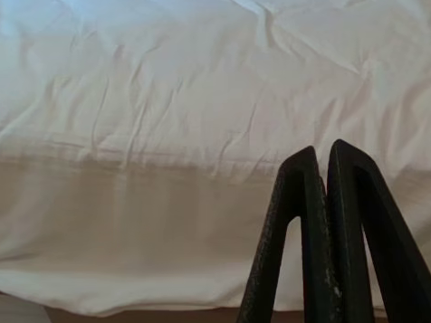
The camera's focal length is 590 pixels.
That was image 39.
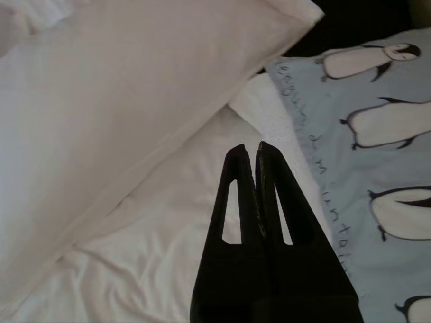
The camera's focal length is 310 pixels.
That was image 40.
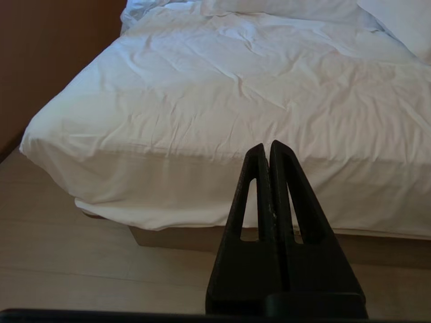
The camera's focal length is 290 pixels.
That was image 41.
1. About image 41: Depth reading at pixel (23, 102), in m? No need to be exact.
approximately 1.72 m
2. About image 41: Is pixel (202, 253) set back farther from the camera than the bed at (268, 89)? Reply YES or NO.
YES
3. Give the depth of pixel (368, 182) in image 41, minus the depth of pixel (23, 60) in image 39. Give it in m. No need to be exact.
-0.18 m
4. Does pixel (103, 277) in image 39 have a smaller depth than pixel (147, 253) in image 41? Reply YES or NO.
YES
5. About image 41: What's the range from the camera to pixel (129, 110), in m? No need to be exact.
approximately 0.77 m
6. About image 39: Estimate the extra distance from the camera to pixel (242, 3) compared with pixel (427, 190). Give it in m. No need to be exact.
approximately 0.25 m
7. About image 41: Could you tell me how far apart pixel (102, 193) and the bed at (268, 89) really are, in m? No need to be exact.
approximately 0.53 m
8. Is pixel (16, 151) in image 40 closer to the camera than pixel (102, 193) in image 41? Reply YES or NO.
YES
